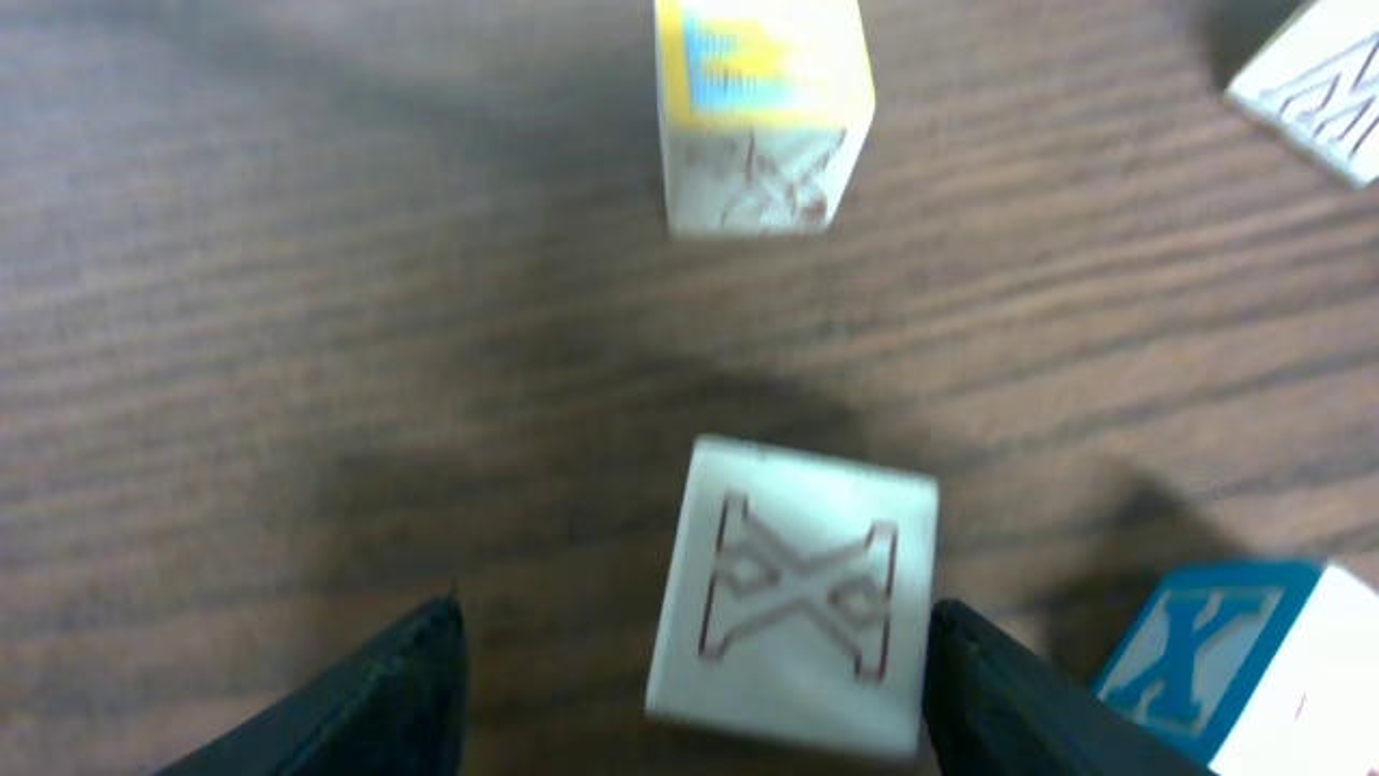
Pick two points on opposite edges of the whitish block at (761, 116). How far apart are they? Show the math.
Real span ≈ 3.0 cm
Edge pixels: (661, 119), (874, 114)
Span in pixels = sqrt((874 - 661)^2 + (119 - 114)^2) = 213 px
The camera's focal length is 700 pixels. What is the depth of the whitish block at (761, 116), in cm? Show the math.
Distance from the camera = focal length * real span / span in pixels = 700 * 3.0 / 213 = 9.9 cm
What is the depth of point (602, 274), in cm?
12.3
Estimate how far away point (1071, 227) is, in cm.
12.8
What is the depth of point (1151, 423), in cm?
11.7
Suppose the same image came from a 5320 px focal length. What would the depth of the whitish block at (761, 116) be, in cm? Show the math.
Distance from the camera = focal length * real span / span in pixels = 5320 * 3.0 / 213 = 74.9 cm
